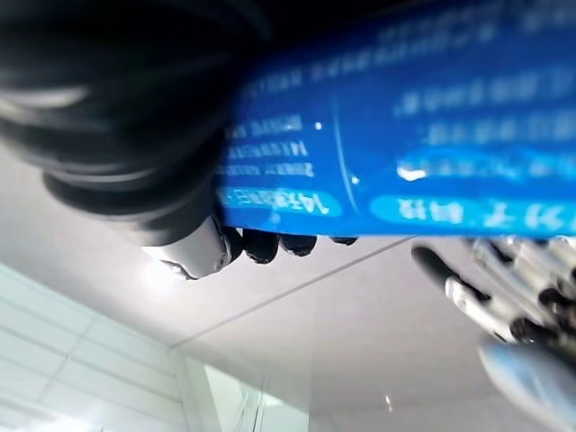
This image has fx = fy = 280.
the spot at x=273, y=339/the spot at x=393, y=215 farther from lens: spot at x=273, y=339
front-most of the spot at x=337, y=260, the spot at x=293, y=107: spot at x=293, y=107
estimated depth of the spot at x=234, y=200 (mm): 98
the spot at x=560, y=396 observed depth (mm): 127
spatial distance the spot at x=322, y=270 to the spot at x=273, y=339 (mm): 483
the spot at x=560, y=396 to the spot at x=337, y=260 straight line (mm): 713
